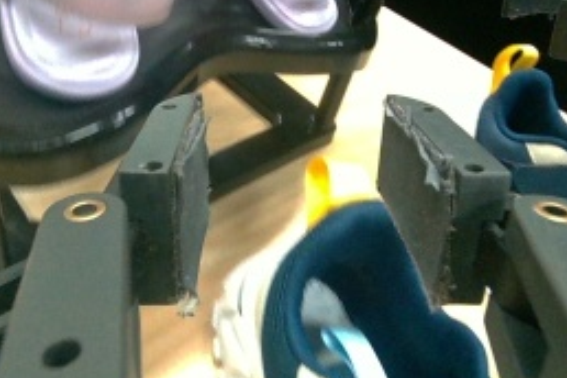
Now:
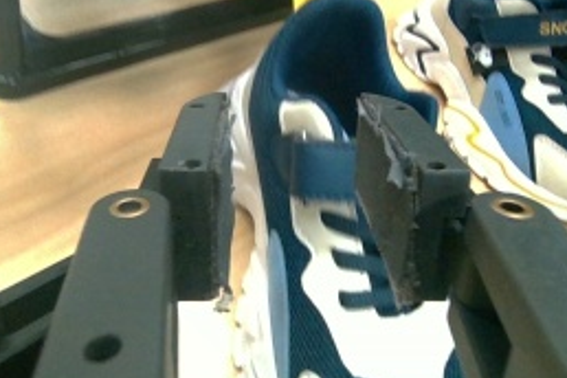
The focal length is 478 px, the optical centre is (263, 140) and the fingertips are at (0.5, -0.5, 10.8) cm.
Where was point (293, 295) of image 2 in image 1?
out of view
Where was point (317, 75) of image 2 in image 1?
[339, 277]
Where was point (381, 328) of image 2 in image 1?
out of view
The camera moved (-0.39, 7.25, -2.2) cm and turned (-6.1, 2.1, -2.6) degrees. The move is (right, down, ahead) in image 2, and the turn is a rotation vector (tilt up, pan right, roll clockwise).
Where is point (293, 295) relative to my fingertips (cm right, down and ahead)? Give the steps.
In image 1: out of view, so can't triangulate
Depth by eye ~ 16.9 cm
Right of the camera = (x - centre x) * depth / focal length = (293 - 263) * 16.9 / 478 = 1.1 cm
Down from the camera = (y - centre y) * depth / focal length = (295 - 140) * 16.9 / 478 = 5.5 cm
From the fingertips = (right, down, depth) - fingertips = (1.1, 5.5, 16.9) - (0.5, -0.5, 10.8) = (0.6, 6.0, 6.1) cm
If I closed now, would that point be between the fingertips? no
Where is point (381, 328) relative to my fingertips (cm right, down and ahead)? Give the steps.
In image 1: out of view, so can't triangulate
Depth by eye ~ 16.2 cm
Right of the camera = (x - centre x) * depth / focal length = (381 - 263) * 16.2 / 478 = 4.0 cm
Down from the camera = (y - centre y) * depth / focal length = (328 - 140) * 16.2 / 478 = 6.4 cm
From the fingertips = (right, down, depth) - fingertips = (4.0, 6.4, 16.2) - (0.5, -0.5, 10.8) = (3.5, 6.9, 5.4) cm
If I closed now, would that point be between the fingertips? no
